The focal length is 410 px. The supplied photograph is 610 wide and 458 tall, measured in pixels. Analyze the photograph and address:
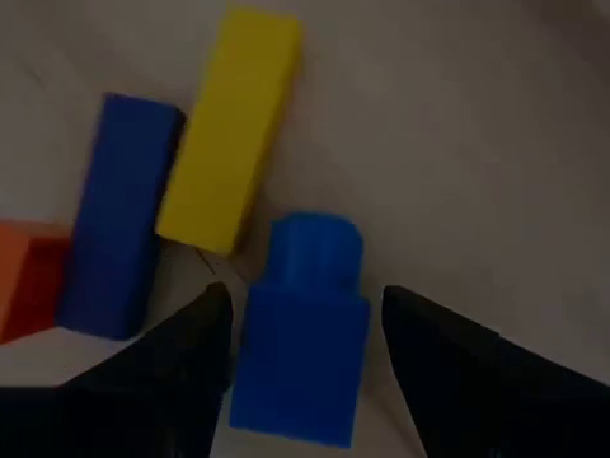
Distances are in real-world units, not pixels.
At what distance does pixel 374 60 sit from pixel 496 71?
0.039 metres

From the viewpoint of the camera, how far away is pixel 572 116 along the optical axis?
0.135 m

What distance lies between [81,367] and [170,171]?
7.5 cm

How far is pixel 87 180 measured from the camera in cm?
12.4

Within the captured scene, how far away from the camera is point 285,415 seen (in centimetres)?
10.2

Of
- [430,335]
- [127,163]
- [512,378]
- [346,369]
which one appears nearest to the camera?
[512,378]

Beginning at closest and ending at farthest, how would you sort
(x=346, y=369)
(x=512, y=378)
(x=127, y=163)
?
(x=512, y=378) → (x=346, y=369) → (x=127, y=163)

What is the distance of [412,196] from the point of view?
0.136 meters

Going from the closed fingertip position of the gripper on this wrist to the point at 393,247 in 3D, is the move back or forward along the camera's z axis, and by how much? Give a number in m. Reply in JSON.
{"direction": "forward", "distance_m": 0.026}

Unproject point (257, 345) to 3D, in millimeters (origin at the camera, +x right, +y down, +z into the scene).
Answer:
(-12, 30, 104)

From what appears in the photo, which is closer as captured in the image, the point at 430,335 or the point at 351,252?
the point at 430,335

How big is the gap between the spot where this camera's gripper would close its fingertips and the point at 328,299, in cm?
0.6

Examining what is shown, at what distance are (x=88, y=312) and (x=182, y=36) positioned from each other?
97mm

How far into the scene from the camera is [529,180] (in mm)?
135

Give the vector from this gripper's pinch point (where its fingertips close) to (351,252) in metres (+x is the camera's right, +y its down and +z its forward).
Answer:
(0.009, -0.014, 0.003)

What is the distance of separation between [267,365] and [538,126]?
11.2 cm

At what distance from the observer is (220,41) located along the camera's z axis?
12.3 cm

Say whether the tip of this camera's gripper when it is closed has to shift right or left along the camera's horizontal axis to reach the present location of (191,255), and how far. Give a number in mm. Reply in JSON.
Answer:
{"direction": "left", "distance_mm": 42}

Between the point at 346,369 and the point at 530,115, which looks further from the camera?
the point at 530,115

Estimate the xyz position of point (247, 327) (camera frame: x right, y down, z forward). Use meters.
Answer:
(-0.015, 0.025, 0.104)

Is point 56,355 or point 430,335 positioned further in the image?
point 56,355

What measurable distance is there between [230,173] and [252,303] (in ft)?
0.132

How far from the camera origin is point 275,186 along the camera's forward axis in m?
0.137

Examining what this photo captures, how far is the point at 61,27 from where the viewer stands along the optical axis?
14.0 cm

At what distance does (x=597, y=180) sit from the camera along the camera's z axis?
13.4 cm

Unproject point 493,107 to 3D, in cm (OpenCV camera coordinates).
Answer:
(6.0, -3.9, 13.6)

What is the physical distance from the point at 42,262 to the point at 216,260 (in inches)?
2.04
